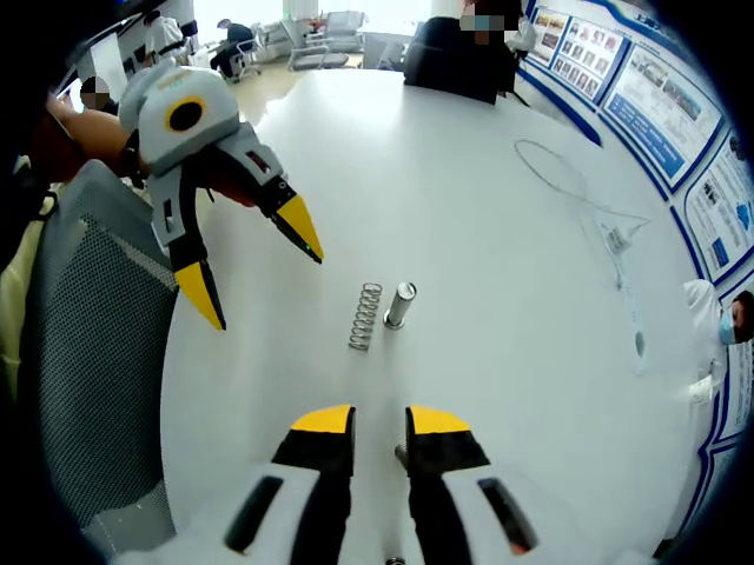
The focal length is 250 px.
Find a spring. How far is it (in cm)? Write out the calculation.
Position in the image: (365, 318)
Edges: (357, 349), (373, 284)
Size in pixels = sqrt((373 - 357)**2 + (349 - 284)**2) = 67 px
True size ~ 5.5 cm
Depth = focal length * true size / size in pixels = 250 * 5.5 / 67 = 20.5 cm
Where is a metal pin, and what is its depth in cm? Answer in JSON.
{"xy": [404, 297], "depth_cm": 14.2}
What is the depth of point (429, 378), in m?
0.180
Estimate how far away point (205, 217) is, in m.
0.222
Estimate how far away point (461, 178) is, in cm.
27.9
